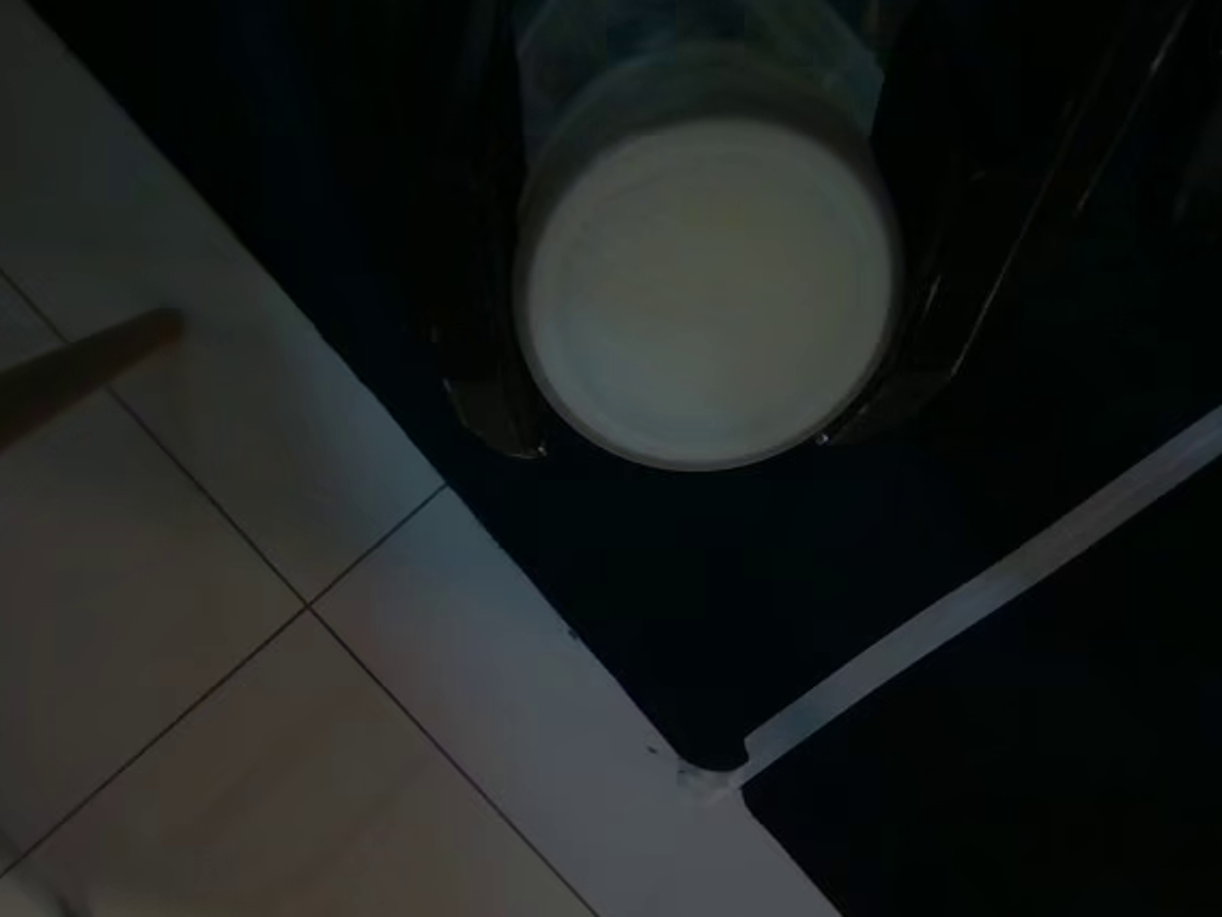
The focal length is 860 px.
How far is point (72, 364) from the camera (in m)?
0.63
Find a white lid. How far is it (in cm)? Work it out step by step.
Pixel: (708, 298)
Opposite edges: (526, 293), (893, 293)
Size in pixels = 893 − 526 = 367 px
Real size ≈ 3.0 cm
Distance from the camera = focal length × real size / size in pixels = 860 × 3.0 / 367 = 7.0 cm
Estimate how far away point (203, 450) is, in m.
0.82
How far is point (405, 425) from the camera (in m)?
0.78
